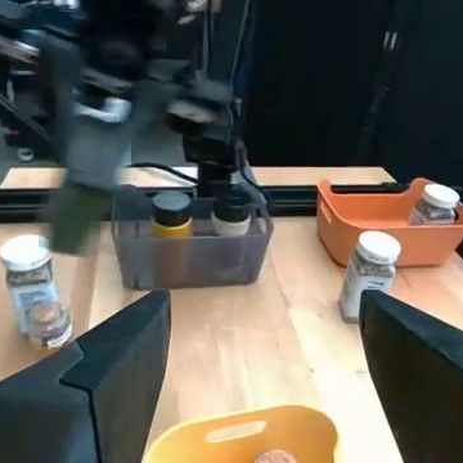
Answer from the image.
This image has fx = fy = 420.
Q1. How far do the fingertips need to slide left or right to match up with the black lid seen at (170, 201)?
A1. Close to 3.0 in to the left.

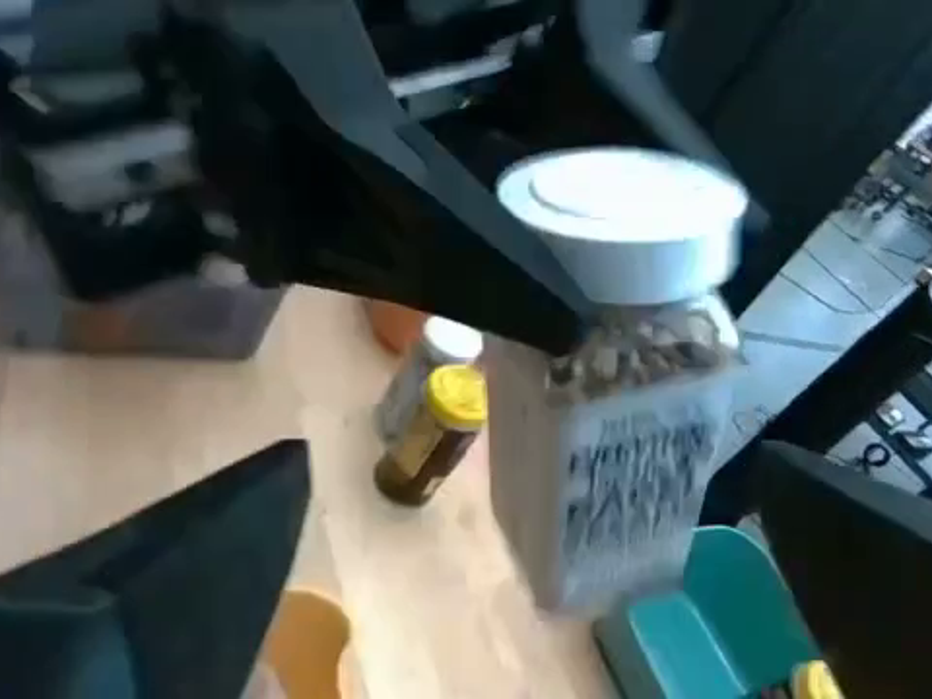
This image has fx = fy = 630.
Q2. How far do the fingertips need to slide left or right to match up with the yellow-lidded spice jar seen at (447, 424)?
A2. Close to 1.0 in to the left.

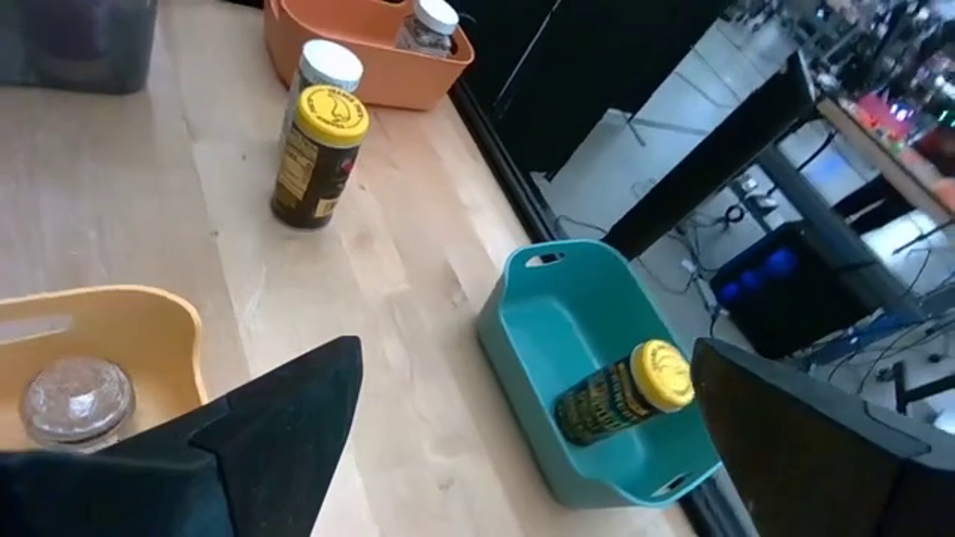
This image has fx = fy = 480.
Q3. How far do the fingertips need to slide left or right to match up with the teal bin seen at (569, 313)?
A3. Close to 2.9 in to the right.

